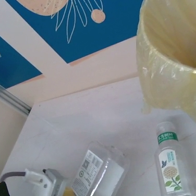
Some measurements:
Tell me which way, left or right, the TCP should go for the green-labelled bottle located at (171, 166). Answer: right
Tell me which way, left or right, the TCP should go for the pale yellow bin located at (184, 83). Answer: right
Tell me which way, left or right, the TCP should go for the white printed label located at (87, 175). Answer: left
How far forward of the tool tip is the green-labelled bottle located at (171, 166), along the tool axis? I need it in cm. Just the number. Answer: 21.4
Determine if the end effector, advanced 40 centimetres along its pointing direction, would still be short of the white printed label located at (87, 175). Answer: Nope.
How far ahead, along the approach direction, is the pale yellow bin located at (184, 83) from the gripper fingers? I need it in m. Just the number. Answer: 0.075
